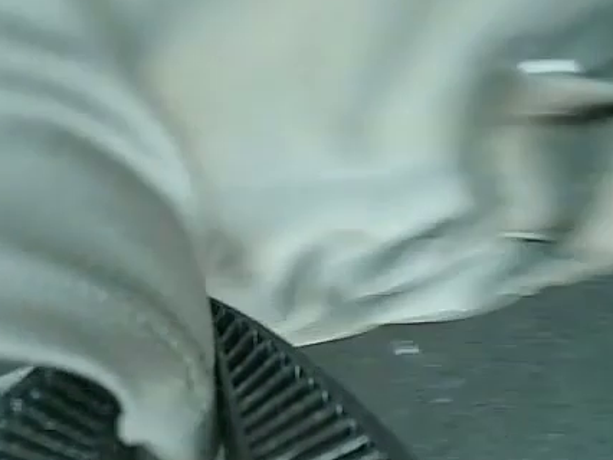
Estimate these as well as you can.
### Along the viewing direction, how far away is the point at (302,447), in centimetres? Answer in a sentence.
From the lens, the point at (302,447) is about 10.1 centimetres away.

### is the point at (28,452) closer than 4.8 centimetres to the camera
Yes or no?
no

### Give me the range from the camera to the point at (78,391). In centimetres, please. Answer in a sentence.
The point at (78,391) sits 10.8 centimetres from the camera.

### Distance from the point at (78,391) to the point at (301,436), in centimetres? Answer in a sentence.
A string stretched from the point at (301,436) to the point at (78,391) would measure 3.8 centimetres.

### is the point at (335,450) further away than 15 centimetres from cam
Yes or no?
no

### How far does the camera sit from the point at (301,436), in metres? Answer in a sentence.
The point at (301,436) has a depth from the camera of 0.103 metres.

